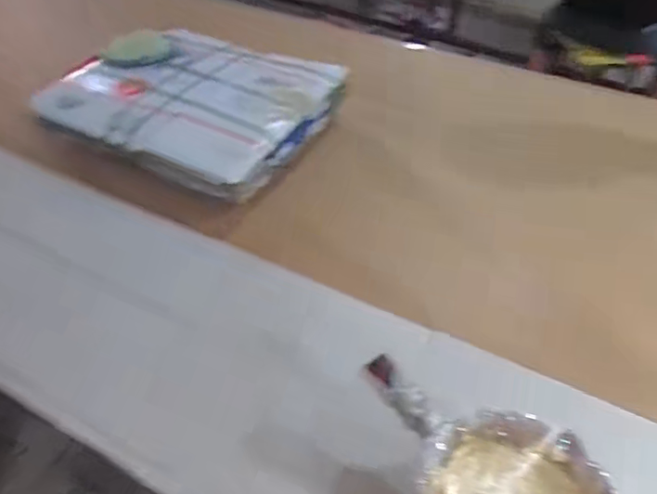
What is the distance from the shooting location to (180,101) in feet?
3.322

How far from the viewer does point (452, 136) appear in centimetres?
122.9

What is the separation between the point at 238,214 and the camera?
0.918 meters

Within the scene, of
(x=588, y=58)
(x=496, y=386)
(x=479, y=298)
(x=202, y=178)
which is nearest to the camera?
(x=496, y=386)

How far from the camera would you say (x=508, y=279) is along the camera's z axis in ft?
3.473

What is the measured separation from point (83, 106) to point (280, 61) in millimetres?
400

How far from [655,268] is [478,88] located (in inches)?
21.40

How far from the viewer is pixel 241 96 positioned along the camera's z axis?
104.6 cm

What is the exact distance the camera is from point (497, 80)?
49.55 inches

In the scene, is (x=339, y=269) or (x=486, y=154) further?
(x=486, y=154)

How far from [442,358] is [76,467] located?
0.875 m

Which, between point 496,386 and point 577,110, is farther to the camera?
point 577,110

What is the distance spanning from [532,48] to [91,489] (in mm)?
2114

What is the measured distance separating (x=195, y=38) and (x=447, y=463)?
111.5cm

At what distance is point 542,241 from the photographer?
1087 mm

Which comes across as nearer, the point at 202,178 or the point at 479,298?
the point at 202,178

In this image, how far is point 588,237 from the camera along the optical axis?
107.9 cm

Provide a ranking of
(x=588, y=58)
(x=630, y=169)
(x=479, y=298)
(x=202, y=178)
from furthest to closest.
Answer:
(x=588, y=58)
(x=630, y=169)
(x=479, y=298)
(x=202, y=178)

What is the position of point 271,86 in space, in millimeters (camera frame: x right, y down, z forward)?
(-112, -314, 1071)

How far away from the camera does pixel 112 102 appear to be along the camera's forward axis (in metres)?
1.139

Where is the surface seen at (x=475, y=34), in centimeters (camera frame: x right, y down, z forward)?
(62.5, -90.1, 232.2)

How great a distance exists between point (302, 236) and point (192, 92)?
1.142 ft

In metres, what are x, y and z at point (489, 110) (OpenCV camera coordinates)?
(0.368, -0.313, 1.250)
